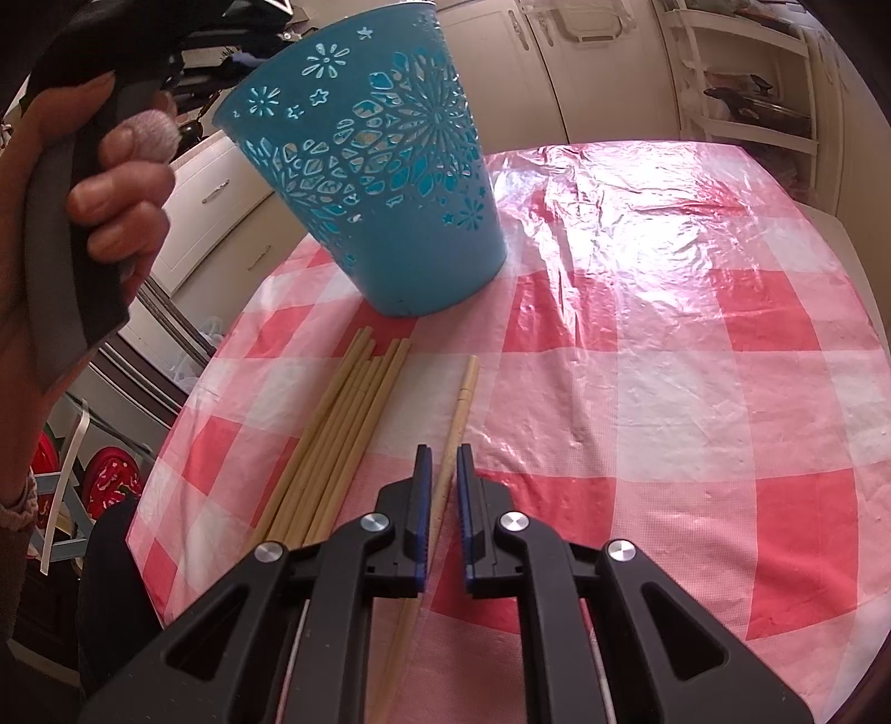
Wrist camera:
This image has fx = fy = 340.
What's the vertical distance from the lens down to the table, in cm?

It's 11.8 cm up.

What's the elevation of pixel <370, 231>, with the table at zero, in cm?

It's 6.1 cm up.

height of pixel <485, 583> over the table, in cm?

It's 4.1 cm up.

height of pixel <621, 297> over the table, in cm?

Its height is 0.0 cm.

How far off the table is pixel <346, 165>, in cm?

It's 9.6 cm up.

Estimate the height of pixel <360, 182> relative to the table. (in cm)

It's 8.6 cm up.

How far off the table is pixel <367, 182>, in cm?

It's 8.5 cm up.

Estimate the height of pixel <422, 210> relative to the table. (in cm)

It's 5.9 cm up.

